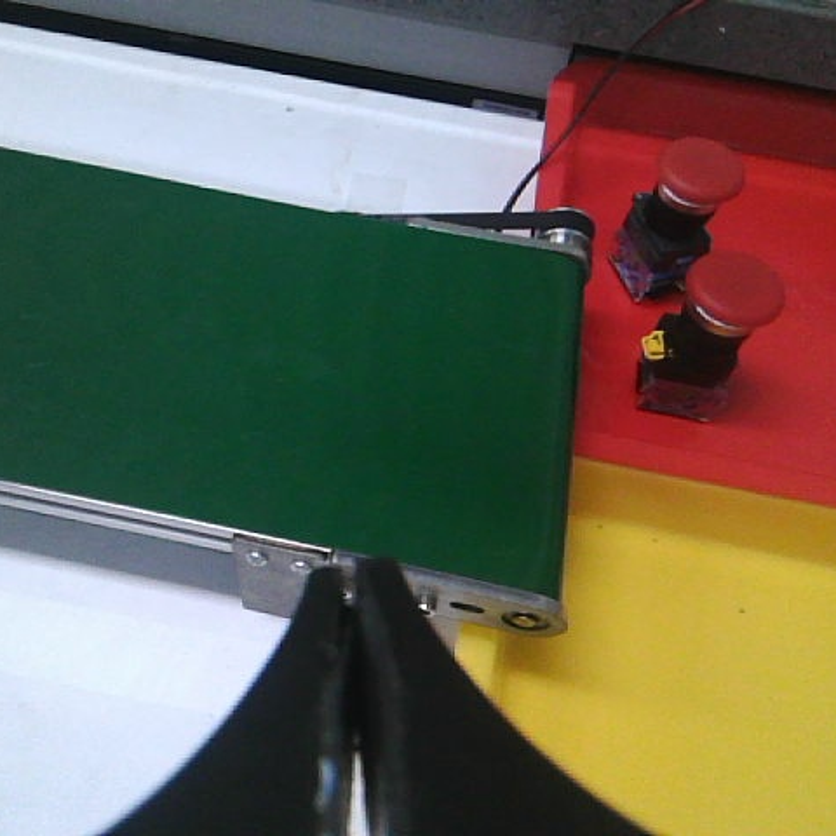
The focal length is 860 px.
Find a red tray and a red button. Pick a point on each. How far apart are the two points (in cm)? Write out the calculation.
Red tray: at (814, 427), depth ≈ 39.8 cm
Red button: at (697, 169), depth ≈ 37.6 cm
Offset in the image plane ≈ 12.9 cm
Depth offset = 39.8 − 37.6 = 2.2 cm
Distance = √(offset in the image plane² + depth offset²) = √(12.9² + 2.2²) = 13.1 cm
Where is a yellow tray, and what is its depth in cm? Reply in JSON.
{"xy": [721, 692], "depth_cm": 33.3}
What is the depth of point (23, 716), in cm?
32.2
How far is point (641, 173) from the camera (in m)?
0.482
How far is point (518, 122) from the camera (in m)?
0.500
